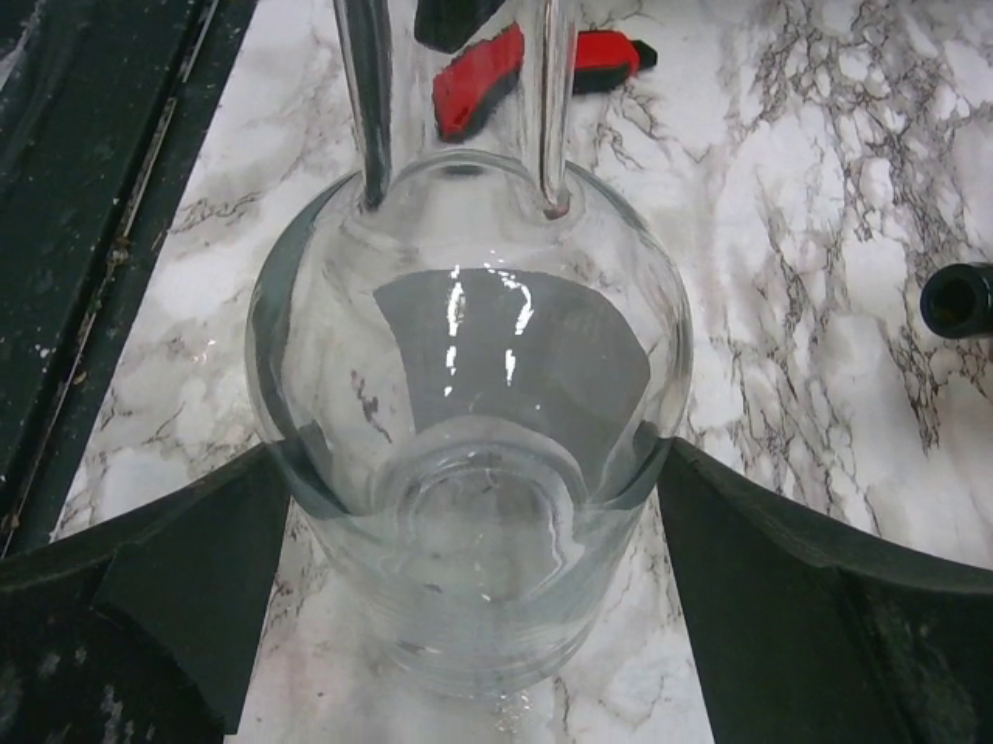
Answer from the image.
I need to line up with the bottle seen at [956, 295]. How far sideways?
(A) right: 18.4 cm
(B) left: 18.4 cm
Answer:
A
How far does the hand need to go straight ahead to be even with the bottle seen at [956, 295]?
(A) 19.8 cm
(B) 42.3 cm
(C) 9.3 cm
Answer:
C
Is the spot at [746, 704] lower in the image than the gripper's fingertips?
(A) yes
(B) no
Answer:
A
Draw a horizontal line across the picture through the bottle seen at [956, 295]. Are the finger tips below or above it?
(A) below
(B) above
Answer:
A
